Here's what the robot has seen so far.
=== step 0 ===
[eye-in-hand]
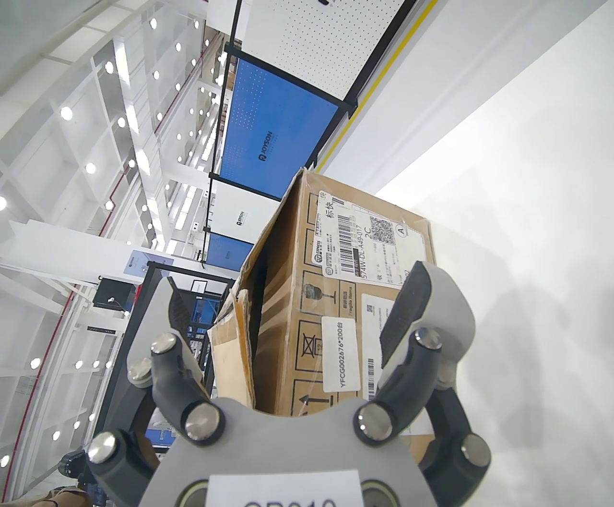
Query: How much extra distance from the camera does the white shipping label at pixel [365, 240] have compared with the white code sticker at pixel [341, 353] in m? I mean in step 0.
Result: Around 0.05 meters.
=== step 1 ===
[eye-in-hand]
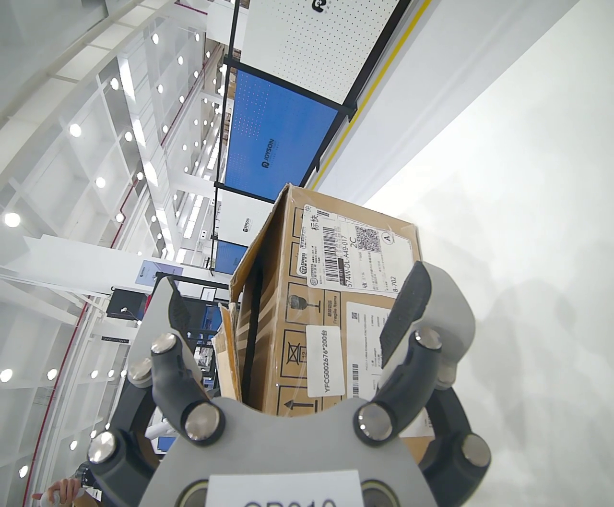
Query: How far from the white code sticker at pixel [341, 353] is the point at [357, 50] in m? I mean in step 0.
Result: Around 2.30 meters.
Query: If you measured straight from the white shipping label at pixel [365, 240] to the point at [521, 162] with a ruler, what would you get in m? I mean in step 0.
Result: Around 0.16 meters.
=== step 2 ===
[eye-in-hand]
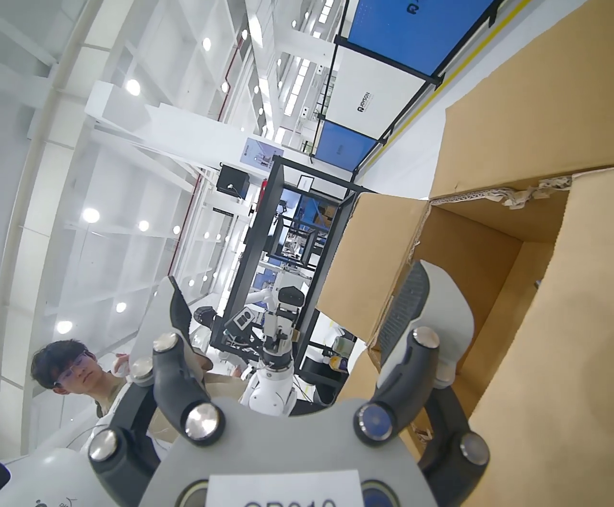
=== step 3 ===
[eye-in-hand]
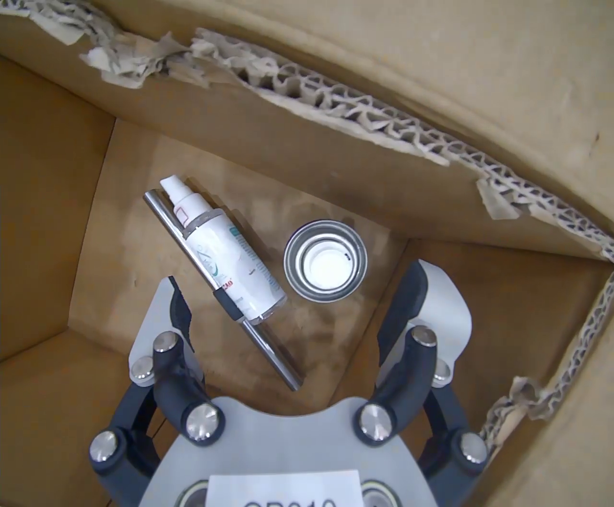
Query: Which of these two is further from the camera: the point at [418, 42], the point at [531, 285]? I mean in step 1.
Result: The point at [418, 42].
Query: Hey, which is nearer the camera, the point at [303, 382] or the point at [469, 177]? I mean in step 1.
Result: The point at [303, 382].
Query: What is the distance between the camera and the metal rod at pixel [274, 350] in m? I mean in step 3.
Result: Around 0.22 meters.
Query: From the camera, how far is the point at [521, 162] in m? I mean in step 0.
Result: Around 0.19 meters.
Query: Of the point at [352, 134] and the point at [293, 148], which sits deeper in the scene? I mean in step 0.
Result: The point at [293, 148].
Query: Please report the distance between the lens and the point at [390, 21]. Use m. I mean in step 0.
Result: Around 1.49 meters.
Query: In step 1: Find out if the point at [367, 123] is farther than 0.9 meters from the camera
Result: Yes.
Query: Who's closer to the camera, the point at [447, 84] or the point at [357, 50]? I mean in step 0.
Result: The point at [447, 84].
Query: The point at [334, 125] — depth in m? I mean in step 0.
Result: Around 2.29 meters.
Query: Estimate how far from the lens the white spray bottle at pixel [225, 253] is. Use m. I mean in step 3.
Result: Around 0.19 meters.
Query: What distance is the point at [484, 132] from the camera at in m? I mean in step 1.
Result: Around 0.21 meters.
